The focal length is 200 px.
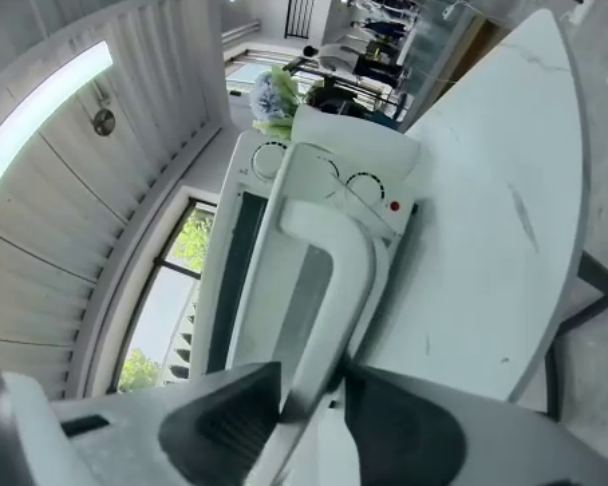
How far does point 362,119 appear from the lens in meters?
0.357

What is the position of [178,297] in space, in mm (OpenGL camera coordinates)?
(-1454, -599, -2098)

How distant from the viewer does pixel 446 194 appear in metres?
0.213

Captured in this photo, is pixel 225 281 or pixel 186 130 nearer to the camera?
pixel 225 281

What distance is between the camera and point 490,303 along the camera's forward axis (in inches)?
4.21

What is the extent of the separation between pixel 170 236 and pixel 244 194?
2.693m

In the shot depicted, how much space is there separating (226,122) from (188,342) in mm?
3083

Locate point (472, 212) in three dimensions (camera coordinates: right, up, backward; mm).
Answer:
(159, 34, -159)

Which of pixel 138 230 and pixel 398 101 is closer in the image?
pixel 138 230

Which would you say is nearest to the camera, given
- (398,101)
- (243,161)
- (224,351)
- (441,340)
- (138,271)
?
(441,340)

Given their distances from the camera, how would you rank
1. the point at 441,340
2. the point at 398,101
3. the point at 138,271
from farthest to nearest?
the point at 398,101
the point at 138,271
the point at 441,340

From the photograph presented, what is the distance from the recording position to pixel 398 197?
0.254m

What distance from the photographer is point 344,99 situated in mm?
3062

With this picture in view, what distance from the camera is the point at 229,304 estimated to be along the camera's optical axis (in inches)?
11.91

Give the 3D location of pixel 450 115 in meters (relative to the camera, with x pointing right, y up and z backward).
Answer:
(0.212, 0.197, -0.239)

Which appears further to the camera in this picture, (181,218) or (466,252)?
(181,218)

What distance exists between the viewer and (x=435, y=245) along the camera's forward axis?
206mm

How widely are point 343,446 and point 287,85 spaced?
599 mm

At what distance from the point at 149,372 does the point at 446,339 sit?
9.036ft

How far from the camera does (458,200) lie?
0.186m

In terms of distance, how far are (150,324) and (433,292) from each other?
107.21 inches

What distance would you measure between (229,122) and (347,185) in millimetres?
3452

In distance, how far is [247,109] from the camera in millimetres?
3197
